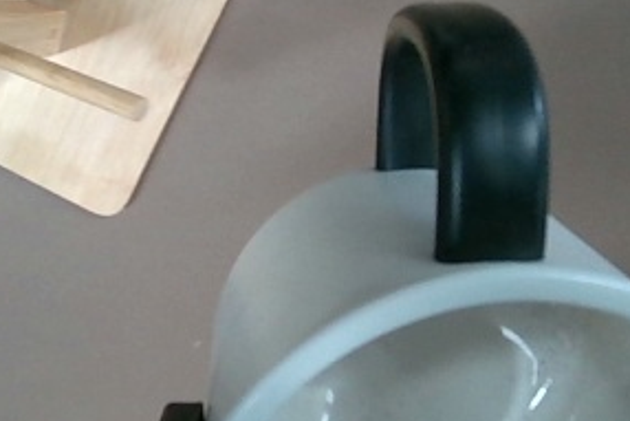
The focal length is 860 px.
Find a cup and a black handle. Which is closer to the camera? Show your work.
Cup: at (428, 353), depth ≈ 18.4 cm
Black handle: at (463, 115), depth ≈ 11.7 cm
Depths: 11.7 < 18.4
Answer: black handle
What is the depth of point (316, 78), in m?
0.47
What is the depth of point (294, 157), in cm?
47.8
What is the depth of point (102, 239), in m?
0.49
